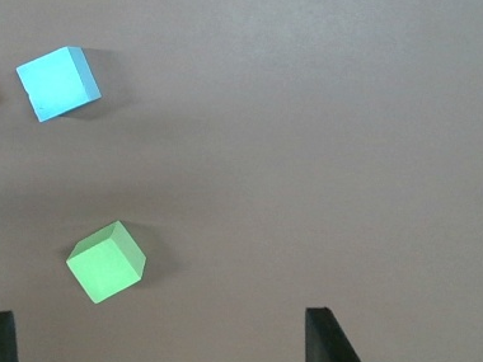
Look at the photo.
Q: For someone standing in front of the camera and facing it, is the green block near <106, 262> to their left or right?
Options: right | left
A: right
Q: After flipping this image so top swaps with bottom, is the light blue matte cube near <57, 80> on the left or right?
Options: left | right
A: left
